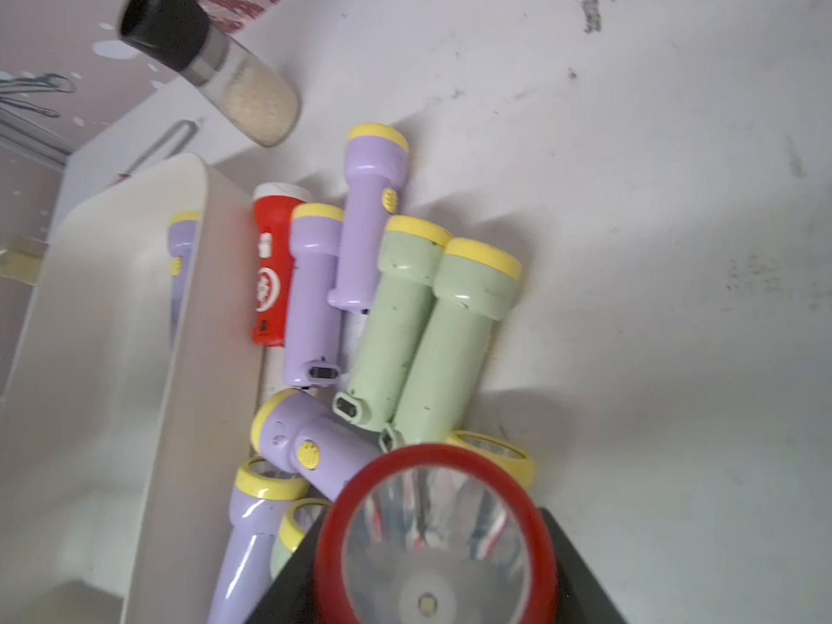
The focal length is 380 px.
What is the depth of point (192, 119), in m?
0.478
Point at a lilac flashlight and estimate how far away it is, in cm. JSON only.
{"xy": [378, 149], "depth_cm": 25.8}
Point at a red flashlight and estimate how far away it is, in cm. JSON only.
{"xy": [276, 198], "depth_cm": 28.9}
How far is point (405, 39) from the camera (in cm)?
33.3
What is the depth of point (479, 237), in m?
0.252
